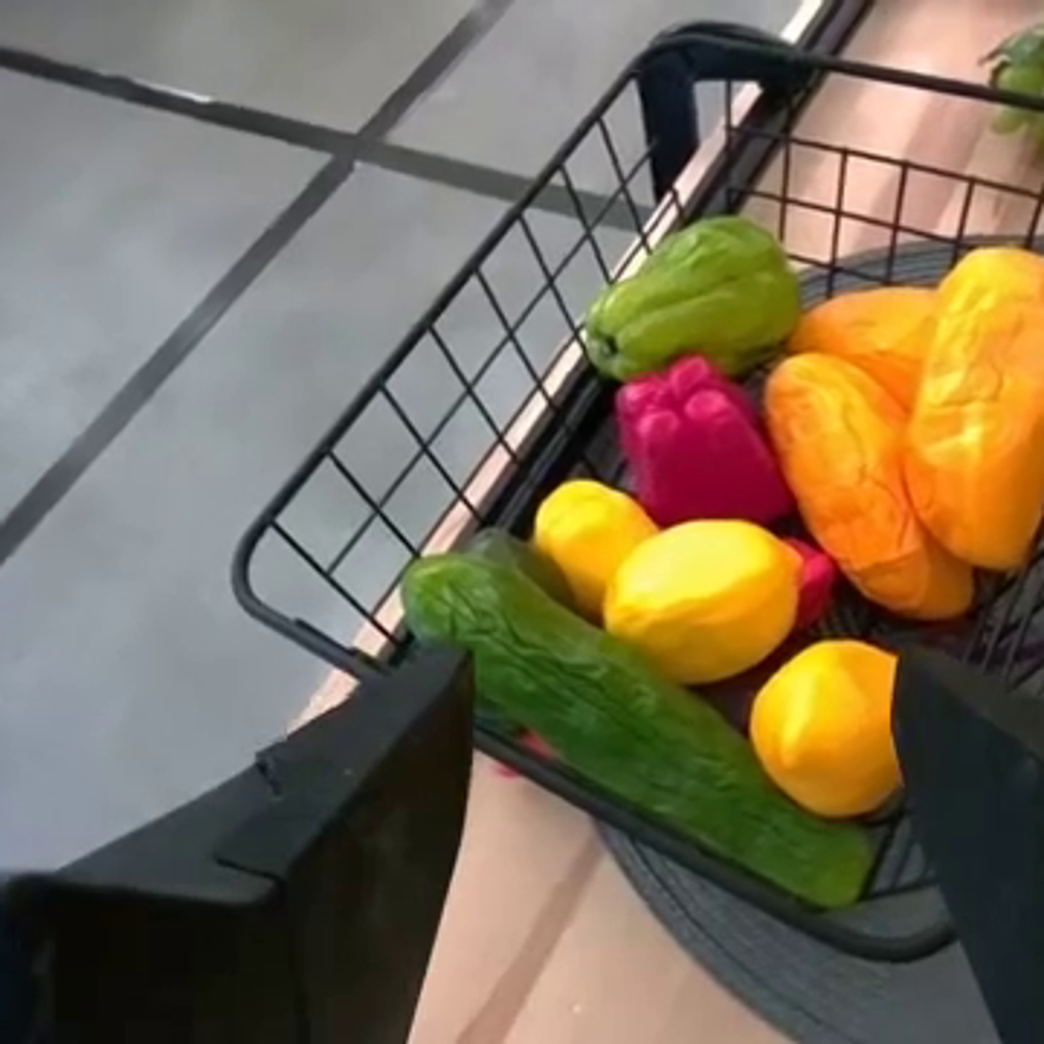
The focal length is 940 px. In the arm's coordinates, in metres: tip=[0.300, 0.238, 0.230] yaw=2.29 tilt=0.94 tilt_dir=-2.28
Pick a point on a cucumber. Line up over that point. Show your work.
Cucumber: at (627, 726)
Spot straight below the gripper: (793, 983)
Offset right in the picture ≈ -0.042 m
Offset up in the picture ≈ 0.066 m
Picture right, in the arm's axes = (cos(yaw), sin(yaw)) = (cos(2.29), sin(2.29)) = (-0.659, 0.752)
Picture up, in the arm's axes = (-sin(yaw), cos(yaw)) = (-0.752, -0.659)
Move = offset right * picture right + offset up * picture up = -0.042 * (-0.659, 0.752) + 0.066 * (-0.752, -0.659) = (-0.022, -0.075) m
Target = tip + move = (0.300, 0.238) + (-0.022, -0.075) = (0.278, 0.163) m
Length of the move = sqrt((-0.022)^2 + (-0.075)^2) = 0.078 m
Lined up before moving (within 0.02 m)? 0.078 >= 0.02, so no
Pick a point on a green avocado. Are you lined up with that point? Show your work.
Green avocado: at (706, 303)
Spot straight below the gripper: (793, 983)
Offset right in the picture ≈ -0.008 m
Offset up in the picture ≈ 0.234 m
Picture right, in the arm's axes = (cos(yaw), sin(yaw)) = (cos(2.29), sin(2.29)) = (-0.659, 0.752)
Picture up, in the arm's axes = (-sin(yaw), cos(yaw)) = (-0.752, -0.659)
Move = offset right * picture right + offset up * picture up = -0.008 * (-0.659, 0.752) + 0.234 * (-0.752, -0.659) = (-0.171, -0.160) m
Target = tip + move = (0.300, 0.238) + (-0.171, -0.160) = (0.129, 0.078) m
Length of the move = sqrt((-0.171)^2 + (-0.160)^2) = 0.234 m
Lined up (within 0.02 m)? 0.234 >= 0.02, so no
